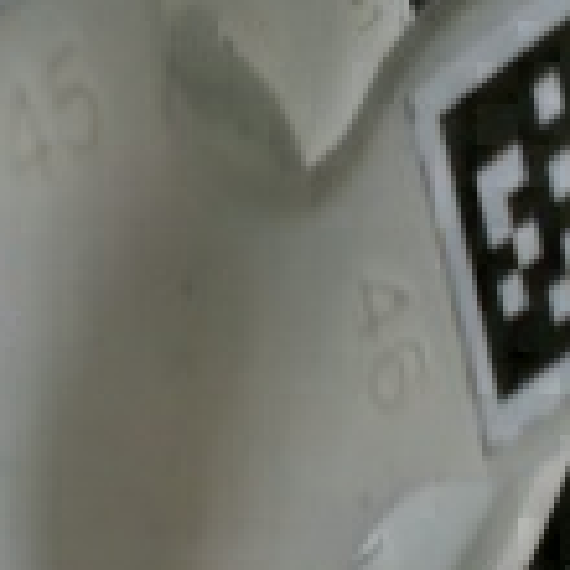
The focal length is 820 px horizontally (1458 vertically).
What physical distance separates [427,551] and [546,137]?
5.57 inches

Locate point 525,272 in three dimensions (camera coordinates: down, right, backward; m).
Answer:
(-0.001, 0.026, -0.085)

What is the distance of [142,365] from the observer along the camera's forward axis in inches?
3.36

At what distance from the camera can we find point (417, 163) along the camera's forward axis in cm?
8.3

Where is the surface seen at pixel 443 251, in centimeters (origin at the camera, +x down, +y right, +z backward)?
(-0.2, 1.7, -8.4)

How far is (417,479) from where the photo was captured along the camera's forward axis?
0.289 feet

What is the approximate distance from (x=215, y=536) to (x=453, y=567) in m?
0.140

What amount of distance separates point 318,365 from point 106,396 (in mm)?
22

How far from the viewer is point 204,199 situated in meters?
0.083

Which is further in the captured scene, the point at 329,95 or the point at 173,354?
the point at 329,95

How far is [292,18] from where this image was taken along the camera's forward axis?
0.626 feet

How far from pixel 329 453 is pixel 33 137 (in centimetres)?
3.4

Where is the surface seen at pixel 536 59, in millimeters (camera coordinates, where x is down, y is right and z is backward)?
(-13, 26, -82)

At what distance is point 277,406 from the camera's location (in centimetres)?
8.6

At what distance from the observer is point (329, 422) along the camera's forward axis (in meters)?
0.087

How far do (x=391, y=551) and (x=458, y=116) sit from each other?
142mm

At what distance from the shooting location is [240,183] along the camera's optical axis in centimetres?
8.5

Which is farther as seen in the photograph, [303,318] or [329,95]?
[329,95]

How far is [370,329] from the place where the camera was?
0.280 feet
